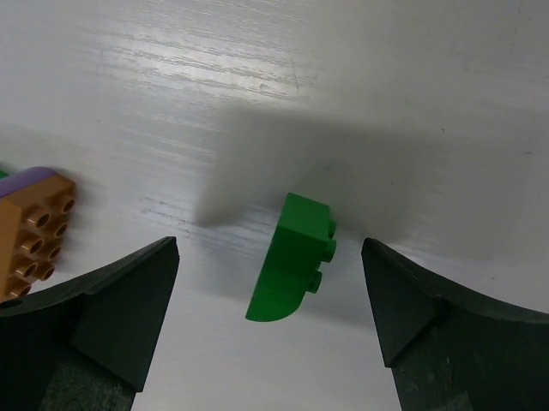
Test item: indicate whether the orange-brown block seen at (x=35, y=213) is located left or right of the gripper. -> Pretty sure it's left.
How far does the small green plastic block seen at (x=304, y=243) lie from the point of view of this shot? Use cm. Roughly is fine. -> 13 centimeters from the camera.
